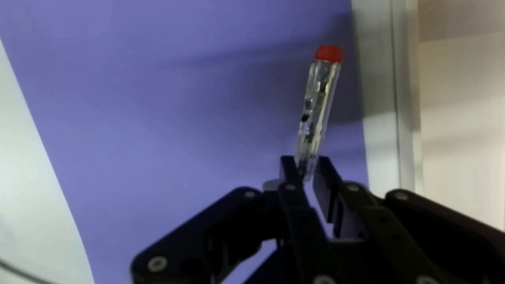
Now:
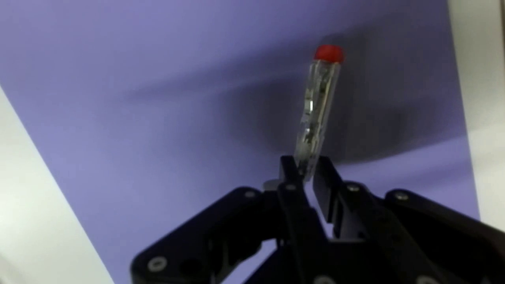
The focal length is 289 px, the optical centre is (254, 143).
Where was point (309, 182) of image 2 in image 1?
moved
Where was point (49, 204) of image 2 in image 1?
[35, 164]
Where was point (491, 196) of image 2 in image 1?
hidden
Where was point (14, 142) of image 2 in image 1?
[15, 111]
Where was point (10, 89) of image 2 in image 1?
[18, 69]
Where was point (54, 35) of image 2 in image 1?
[60, 33]
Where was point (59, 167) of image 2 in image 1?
[48, 136]
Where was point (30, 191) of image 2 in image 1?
[21, 152]
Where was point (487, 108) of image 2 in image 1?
[380, 134]
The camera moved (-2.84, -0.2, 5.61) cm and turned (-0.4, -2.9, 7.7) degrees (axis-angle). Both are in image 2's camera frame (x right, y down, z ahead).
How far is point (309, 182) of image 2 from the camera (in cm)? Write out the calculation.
Same point in image 1: it moved, so can't triangulate
Depth ≈ 18.6 cm
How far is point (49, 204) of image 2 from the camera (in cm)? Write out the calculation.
Same point in image 1: (35, 164)
Lens distortion: small
Without the rotation = (35, 164) rotated by (0.4, 2.9, -7.7) degrees = (62, 188)
Disparity in y = 188 - 204 = -16 px
Pixels from centre = 188 - 143 = 45 px
Depth = (focal length * move down - pixels from centre * move ahead) / disparity = (289 * (-0.2) - 45 * 5.61) / (-16) = (-57.8 - 252.45) / (-16) = -310.25 / (-16) = 19.4 cm
